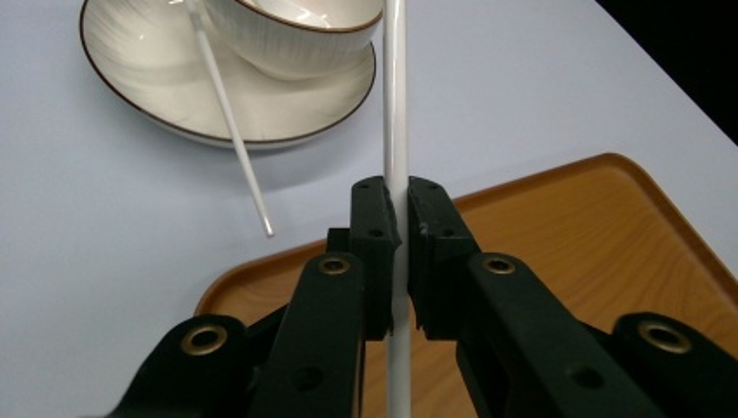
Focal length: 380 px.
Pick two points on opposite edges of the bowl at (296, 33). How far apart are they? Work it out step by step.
True size ≈ 8.6 cm
Edge pixels: (225, 40), (369, 40)
Size in pixels = 369 − 225 = 144 px
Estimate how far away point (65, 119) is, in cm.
21.4
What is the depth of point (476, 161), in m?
0.29
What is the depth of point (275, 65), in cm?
22.7
